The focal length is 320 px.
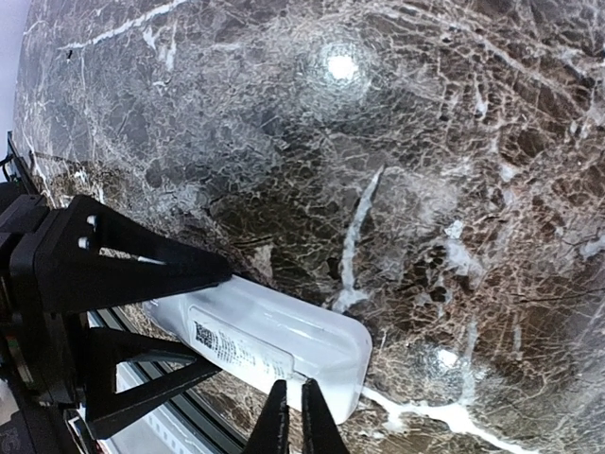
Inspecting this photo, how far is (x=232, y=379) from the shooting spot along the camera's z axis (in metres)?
0.169

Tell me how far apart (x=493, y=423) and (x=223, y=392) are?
0.489 ft

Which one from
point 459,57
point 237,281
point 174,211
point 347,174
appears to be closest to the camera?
point 459,57

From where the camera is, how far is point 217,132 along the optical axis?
138 millimetres

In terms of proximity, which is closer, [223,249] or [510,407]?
[510,407]

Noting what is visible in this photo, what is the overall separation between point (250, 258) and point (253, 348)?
0.040m

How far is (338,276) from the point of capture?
0.391 feet

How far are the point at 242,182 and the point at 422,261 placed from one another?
7.9cm

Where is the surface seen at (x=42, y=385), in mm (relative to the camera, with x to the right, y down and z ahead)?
(-97, 61, 88)

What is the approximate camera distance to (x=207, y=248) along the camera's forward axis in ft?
0.511

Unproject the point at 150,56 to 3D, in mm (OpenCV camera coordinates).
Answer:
(-82, -98, 155)

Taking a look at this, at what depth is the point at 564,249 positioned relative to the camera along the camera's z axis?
7.4cm

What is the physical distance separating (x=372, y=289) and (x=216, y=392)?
0.431ft

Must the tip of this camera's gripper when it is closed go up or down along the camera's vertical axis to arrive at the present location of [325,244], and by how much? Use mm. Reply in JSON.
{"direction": "up", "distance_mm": 46}

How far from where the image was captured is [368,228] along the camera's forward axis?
110mm

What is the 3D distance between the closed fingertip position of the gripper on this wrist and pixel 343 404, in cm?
2.8

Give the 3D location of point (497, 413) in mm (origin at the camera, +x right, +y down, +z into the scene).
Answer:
(78, 71, 93)

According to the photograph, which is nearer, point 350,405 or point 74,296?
point 74,296

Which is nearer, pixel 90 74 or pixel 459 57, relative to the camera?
pixel 459 57

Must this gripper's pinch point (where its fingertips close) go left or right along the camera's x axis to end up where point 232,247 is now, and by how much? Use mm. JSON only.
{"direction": "left", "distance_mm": 29}

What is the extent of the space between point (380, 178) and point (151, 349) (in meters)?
0.146

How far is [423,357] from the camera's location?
0.349ft

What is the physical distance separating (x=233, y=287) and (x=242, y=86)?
0.084 m

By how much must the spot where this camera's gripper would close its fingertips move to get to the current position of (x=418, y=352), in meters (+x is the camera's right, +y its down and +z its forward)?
(0.045, -0.006, 0.014)

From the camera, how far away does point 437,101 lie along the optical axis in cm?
8.8

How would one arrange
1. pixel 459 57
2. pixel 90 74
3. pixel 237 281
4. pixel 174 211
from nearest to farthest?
pixel 459 57
pixel 237 281
pixel 174 211
pixel 90 74

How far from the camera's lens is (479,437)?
97 mm
